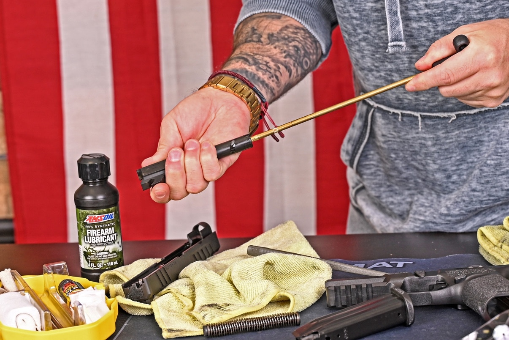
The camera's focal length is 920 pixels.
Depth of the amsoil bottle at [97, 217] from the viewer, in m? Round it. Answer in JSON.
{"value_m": 0.93}
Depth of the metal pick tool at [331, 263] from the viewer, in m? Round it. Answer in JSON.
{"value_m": 0.96}
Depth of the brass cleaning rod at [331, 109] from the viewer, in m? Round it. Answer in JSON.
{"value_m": 0.97}
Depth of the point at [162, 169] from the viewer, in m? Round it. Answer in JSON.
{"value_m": 0.96}
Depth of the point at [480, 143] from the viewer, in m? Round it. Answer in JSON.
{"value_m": 1.14}
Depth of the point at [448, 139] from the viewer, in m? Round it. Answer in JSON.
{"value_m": 1.15}
